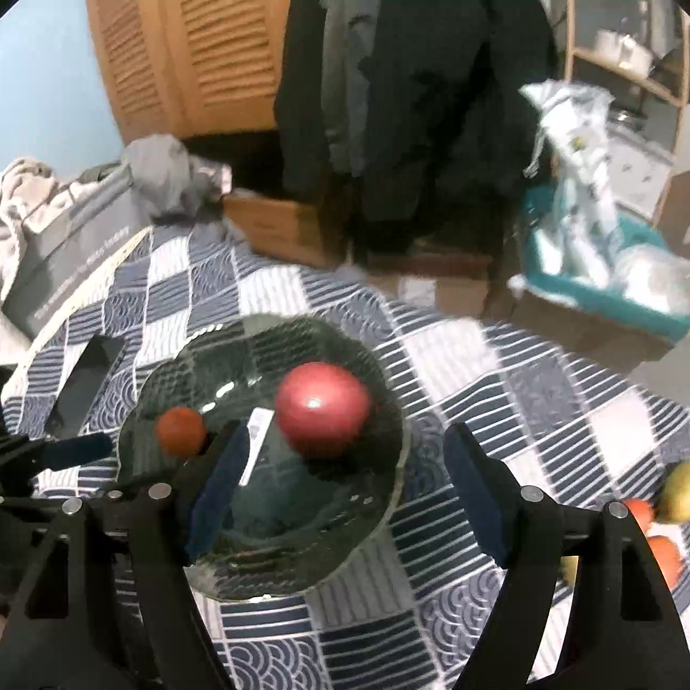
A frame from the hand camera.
<question>From the camera's view, which side of the red apple faces away from the orange @ (180,431), right or left, so a sideways reach there won't hit the orange @ (180,431)? Return JSON.</question>
<answer>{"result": "right"}</answer>
<question>Trimming a strip off just one side edge, which side, right or left, would you crop to cut out the orange @ (180,431) but keep the red apple? Return JSON.</question>
<answer>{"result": "left"}</answer>
